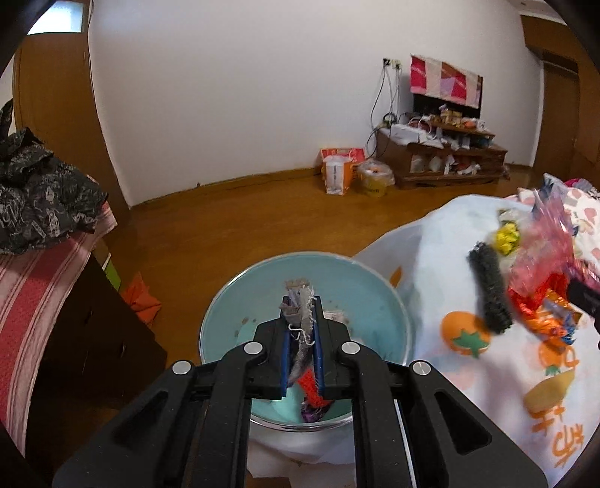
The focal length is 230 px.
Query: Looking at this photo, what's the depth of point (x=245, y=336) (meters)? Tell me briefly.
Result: The distance between the lens and point (x=245, y=336) is 0.32 m.
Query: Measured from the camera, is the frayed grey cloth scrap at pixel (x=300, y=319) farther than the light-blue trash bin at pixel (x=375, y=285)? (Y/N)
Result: N
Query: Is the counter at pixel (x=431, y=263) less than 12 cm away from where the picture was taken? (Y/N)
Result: N
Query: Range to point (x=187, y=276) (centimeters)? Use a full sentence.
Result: The estimated depth of point (x=187, y=276) from the camera is 116 cm.
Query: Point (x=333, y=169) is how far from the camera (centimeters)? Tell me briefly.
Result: Point (x=333, y=169) appears at a camera distance of 156 cm.
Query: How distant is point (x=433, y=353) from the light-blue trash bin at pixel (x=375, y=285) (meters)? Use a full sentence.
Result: A string stretched from the light-blue trash bin at pixel (x=375, y=285) to point (x=433, y=353) would measure 0.12 m.
